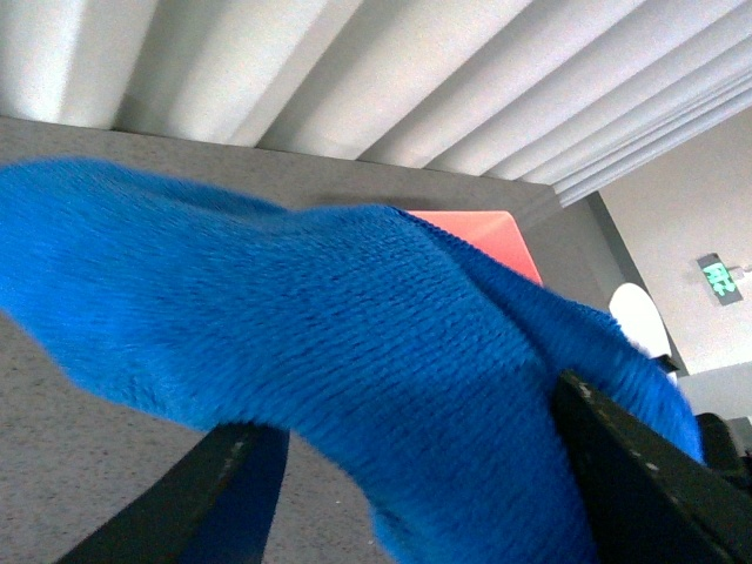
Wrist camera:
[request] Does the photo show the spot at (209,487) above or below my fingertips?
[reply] below
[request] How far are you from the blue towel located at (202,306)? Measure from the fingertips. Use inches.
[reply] approximately 1.9 inches
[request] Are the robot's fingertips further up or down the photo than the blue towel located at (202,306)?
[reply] down
